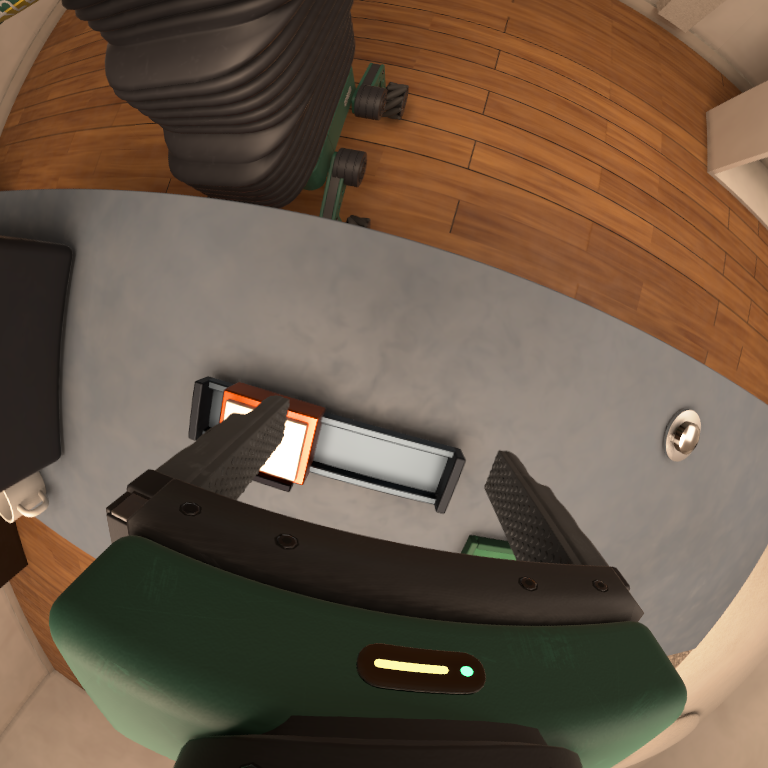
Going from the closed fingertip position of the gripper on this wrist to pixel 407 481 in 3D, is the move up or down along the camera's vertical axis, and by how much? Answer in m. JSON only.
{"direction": "down", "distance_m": 0.064}

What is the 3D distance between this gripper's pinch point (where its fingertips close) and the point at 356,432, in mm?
144

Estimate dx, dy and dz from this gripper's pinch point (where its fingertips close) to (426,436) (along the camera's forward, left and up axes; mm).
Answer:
(167, -38, -19)

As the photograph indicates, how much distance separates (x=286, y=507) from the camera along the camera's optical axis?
0.37 metres

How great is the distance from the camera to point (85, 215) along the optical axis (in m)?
0.30

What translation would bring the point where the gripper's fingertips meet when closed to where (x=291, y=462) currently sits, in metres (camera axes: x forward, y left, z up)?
(0.116, 0.083, -0.035)

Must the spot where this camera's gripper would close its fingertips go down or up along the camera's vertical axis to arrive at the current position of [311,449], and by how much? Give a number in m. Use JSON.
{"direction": "down", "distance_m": 0.025}

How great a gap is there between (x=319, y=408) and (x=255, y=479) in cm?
8.9

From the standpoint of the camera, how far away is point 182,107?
330 millimetres

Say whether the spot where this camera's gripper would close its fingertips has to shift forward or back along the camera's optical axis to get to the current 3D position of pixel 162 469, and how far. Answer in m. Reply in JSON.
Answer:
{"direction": "back", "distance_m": 0.096}

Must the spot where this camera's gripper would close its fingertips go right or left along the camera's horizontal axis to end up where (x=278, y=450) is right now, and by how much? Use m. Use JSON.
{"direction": "left", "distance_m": 0.094}

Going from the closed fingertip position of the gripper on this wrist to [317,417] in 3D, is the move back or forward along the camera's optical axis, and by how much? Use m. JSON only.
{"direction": "forward", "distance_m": 0.117}

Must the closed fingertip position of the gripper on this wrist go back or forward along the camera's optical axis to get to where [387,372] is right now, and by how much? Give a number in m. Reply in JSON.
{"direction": "forward", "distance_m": 0.155}

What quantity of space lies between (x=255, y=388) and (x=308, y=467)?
0.291 ft

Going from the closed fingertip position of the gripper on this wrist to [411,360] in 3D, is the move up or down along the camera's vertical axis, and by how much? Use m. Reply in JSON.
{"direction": "up", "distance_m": 0.054}

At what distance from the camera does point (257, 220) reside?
1.018 ft

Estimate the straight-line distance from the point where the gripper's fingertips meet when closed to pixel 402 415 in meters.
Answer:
0.16

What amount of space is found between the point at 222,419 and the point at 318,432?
0.292ft

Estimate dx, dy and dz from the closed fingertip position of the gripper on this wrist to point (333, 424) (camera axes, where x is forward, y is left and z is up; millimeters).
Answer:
(139, 49, -4)

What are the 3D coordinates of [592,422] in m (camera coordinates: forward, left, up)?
(0.345, -0.226, -0.042)
